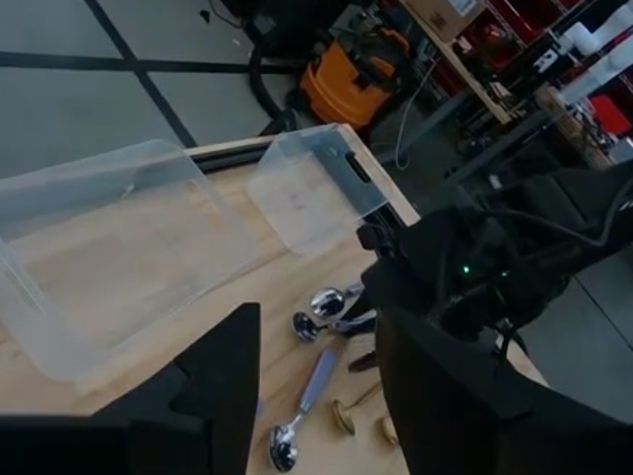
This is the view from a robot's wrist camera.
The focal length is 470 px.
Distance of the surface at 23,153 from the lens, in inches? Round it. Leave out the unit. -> 55
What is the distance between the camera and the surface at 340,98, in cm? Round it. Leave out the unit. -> 265
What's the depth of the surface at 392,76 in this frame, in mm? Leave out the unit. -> 2615
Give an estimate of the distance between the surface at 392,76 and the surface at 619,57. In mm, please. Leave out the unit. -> 1021
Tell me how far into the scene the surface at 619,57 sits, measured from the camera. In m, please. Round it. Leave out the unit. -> 2.13
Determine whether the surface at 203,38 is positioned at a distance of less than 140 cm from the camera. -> No.
